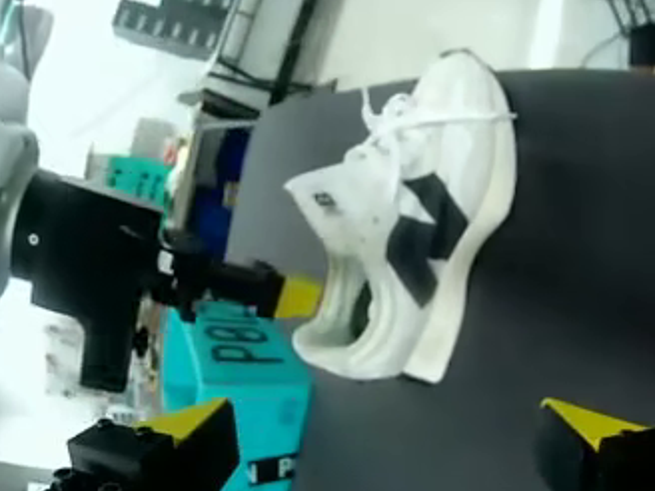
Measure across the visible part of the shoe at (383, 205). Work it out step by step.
Physical size ≈ 14.8 cm
Endpoints: (304, 174), (482, 244)
Size in the image = √((482 − 304)² + (244 − 174)²) = 191 px
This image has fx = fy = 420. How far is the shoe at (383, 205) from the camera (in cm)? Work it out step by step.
Distance from the camera = focal length × physical size ÷ size in the image = 420 × 14.8 ÷ 191 = 32.5 cm
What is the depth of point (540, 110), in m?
0.31
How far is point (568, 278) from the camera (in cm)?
27.3
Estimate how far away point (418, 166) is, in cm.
31.9
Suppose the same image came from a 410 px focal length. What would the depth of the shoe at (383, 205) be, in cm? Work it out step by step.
Distance from the camera = focal length × physical size ÷ size in the image = 410 × 14.8 ÷ 191 = 31.8 cm
